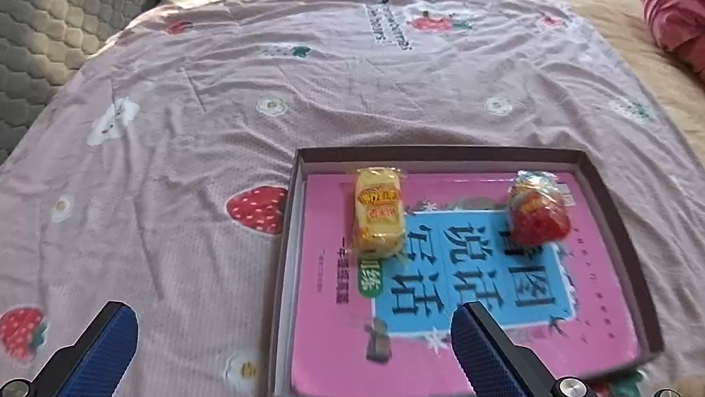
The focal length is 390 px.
[request] Determine the physical width of the yellow snack @ (380, 227). Answer in mm.
[reply] 40 millimeters
[request] Find the distance between the yellow snack @ (380, 227) and the camera. Answer in mm.
[reply] 305 millimeters
